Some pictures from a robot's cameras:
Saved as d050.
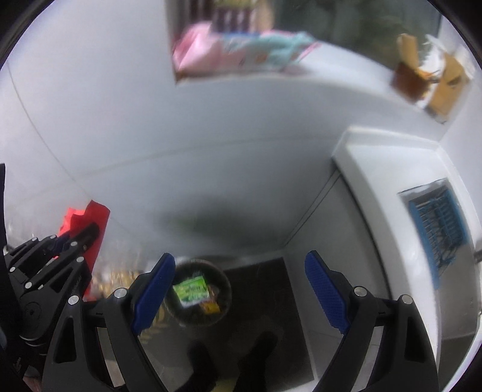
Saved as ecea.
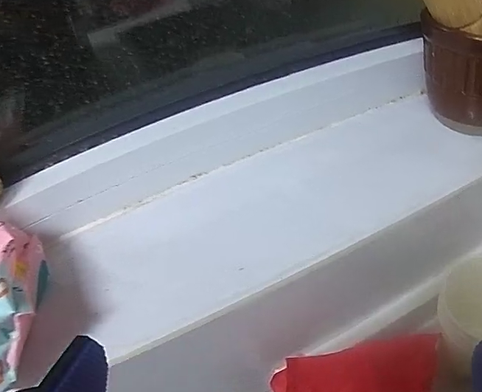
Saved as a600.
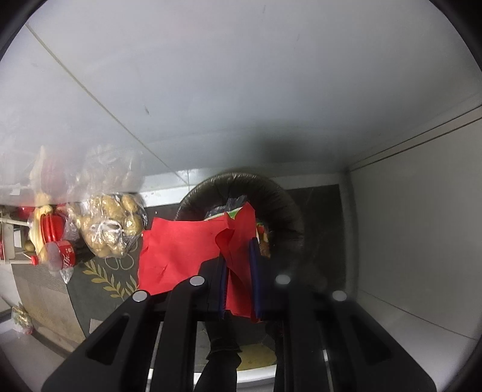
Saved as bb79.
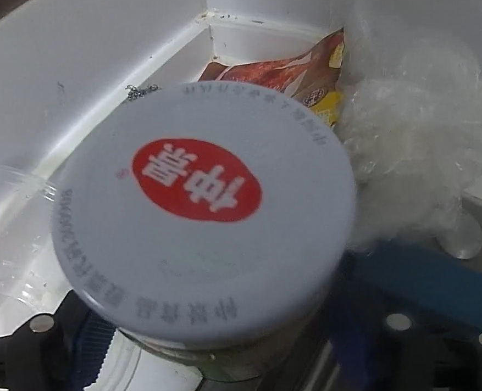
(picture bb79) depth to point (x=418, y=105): 0.144 meters
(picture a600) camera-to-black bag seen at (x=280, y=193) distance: 0.374 meters
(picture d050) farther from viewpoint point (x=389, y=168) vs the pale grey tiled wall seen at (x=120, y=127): point (x=389, y=168)
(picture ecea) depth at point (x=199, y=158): 0.351 meters
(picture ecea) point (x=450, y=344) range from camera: 0.256 meters
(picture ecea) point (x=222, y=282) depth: 0.273 meters
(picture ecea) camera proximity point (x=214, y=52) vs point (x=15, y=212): point (x=15, y=212)
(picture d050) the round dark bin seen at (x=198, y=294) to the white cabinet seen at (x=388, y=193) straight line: 0.721 meters
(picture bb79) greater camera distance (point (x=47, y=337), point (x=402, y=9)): point (x=402, y=9)
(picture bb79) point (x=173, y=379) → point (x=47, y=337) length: 0.095 meters
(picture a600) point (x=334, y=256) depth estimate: 0.656 meters
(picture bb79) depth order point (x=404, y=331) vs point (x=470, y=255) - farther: point (x=470, y=255)
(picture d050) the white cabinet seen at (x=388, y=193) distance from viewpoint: 0.268 meters
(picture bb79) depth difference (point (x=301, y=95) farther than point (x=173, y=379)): 0.055 meters
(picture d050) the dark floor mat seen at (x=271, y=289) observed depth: 0.905 meters
